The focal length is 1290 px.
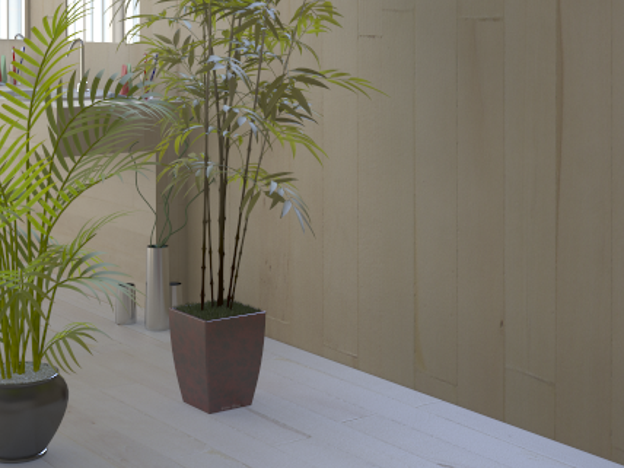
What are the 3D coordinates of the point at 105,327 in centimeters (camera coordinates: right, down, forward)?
(-73, 32, 463)

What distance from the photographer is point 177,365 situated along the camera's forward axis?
3.76 meters

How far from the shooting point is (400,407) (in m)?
3.74

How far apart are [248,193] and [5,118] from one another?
0.74 m

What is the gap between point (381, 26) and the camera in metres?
3.85

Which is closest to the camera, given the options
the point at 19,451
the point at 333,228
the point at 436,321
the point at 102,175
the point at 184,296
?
the point at 102,175

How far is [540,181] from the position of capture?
3410mm

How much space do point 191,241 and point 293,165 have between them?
0.73 m

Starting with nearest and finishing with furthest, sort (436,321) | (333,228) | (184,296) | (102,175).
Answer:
(102,175) < (436,321) < (333,228) < (184,296)

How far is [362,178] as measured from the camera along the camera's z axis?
13.1 ft

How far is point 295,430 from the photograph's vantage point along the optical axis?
3541mm

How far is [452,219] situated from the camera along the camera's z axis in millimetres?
3697

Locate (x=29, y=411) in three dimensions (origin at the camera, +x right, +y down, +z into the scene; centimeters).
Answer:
(-68, 42, 320)

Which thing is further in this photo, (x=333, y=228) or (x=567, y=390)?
(x=333, y=228)

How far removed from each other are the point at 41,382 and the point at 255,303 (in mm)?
1401

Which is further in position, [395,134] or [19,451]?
[395,134]

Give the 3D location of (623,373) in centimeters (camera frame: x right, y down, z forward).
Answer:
(76, 33, 327)

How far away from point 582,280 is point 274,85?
3.05ft

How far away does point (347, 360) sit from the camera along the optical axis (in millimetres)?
4160

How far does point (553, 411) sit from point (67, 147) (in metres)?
1.43

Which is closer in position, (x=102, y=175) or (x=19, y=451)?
(x=102, y=175)

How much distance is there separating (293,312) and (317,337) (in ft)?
0.46

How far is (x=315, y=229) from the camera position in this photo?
4.22 metres
